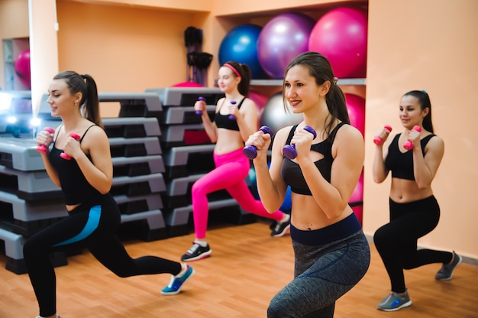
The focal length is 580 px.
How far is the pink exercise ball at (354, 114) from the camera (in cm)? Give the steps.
Endpoints: (355, 94), (363, 136)
True span ≈ 35.9 cm
Apparent span = √((363 - 355)² + (136 - 94)²) = 43 px
Distance = focal length × true span / apparent span = 580 × 35.9 / 43 = 484.2 cm
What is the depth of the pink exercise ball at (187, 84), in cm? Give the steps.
Endpoints: (171, 86), (203, 85)
True span ≈ 31.0 cm
Apparent span = √((203 - 171)² + (86 - 85)²) = 32 px
Distance = focal length × true span / apparent span = 580 × 31.0 / 32 = 561.9 cm
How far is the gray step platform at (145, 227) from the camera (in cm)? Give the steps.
Endpoints: (119, 230), (165, 223)
True span ≈ 39.5 cm
Apparent span = √((165 - 119)² + (230 - 223)²) = 47 px
Distance = focal length × true span / apparent span = 580 × 39.5 / 47 = 487.4 cm
